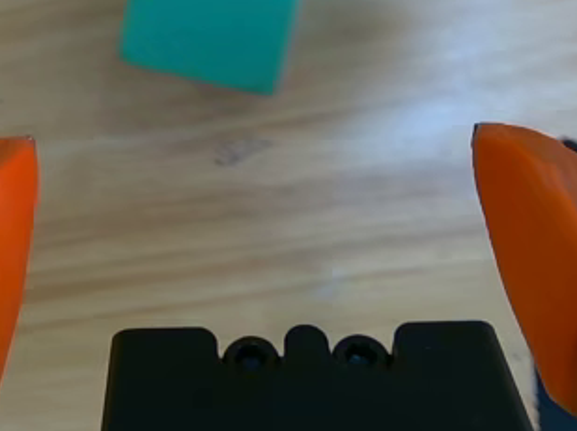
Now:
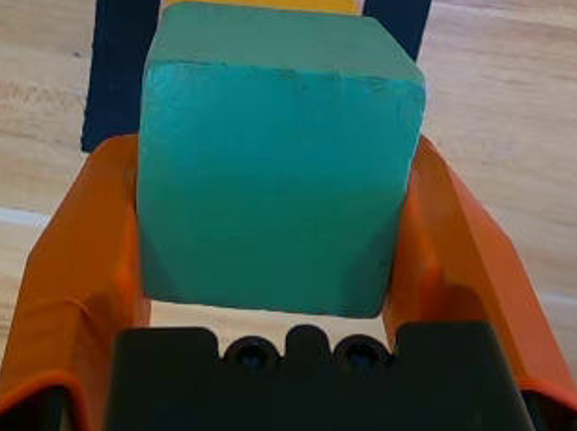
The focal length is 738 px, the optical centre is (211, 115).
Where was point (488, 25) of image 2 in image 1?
out of view
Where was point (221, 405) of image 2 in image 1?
on the gripper
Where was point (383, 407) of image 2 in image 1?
on the gripper
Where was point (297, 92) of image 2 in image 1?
out of view
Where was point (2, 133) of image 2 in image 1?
out of view
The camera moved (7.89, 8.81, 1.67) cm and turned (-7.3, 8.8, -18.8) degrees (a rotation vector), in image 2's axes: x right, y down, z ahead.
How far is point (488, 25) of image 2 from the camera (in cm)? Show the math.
Same point in image 1: out of view, so can't triangulate
Estimated depth ≈ 22.5 cm
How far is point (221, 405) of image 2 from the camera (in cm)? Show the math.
Same point in image 1: it moves with the camera, so can't triangulate
Estimated depth ≈ 7.2 cm
